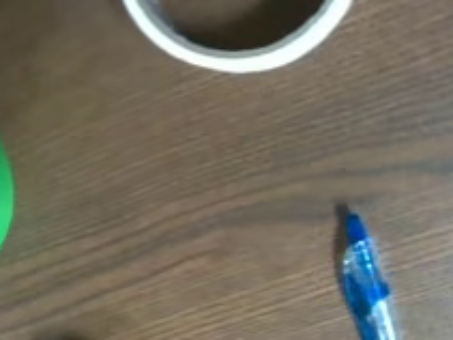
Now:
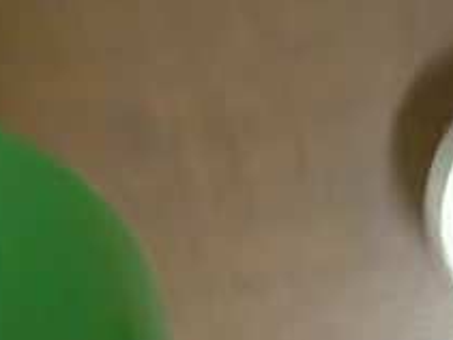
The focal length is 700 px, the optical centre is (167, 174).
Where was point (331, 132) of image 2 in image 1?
out of view
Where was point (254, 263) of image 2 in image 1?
[4, 91]
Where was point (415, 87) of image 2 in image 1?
out of view
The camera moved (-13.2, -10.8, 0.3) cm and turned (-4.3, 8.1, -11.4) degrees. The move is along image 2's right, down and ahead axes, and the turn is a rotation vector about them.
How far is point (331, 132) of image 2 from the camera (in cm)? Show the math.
Match in image 1: out of view, so can't triangulate
Depth by eye: about 26.3 cm
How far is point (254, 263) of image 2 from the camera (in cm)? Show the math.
Match in image 1: (4, 91)
Lens distortion: small
With the camera's turn undone = (4, 91) rotated by (4.3, -8.1, 11.4) degrees = (-80, -10)
Parallax in x = -80 - 254 = -334 px
Pixels from centre = -80 - 167 = -247 px
Depth = (focal length * move right - pixels from centre * move ahead) / parallax = (700 * (-13.2) - (-247) * 0.3) / (-334) = (-9240 - (-74.1)) / (-334) = -9165.9 / (-334) = 27.4 cm
